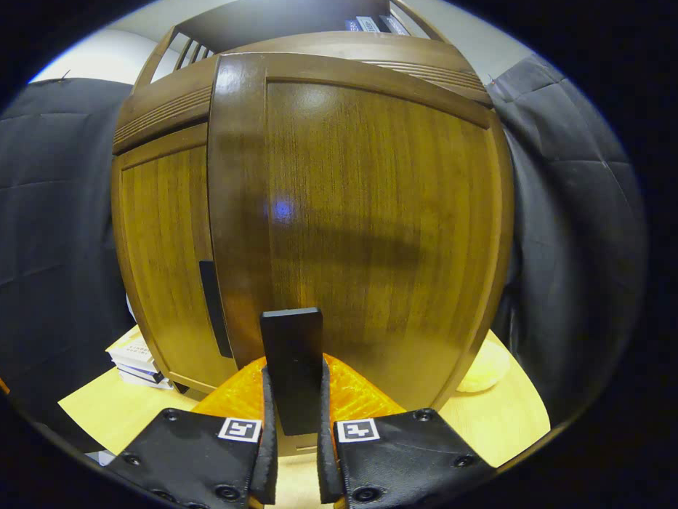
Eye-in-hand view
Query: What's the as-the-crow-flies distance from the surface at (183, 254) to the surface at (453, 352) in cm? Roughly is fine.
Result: 37
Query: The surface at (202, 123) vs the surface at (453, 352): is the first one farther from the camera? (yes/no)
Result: no
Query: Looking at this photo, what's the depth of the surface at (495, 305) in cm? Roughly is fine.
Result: 22
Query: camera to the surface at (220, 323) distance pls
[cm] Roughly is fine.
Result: 23
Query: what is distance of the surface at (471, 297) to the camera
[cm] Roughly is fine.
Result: 22
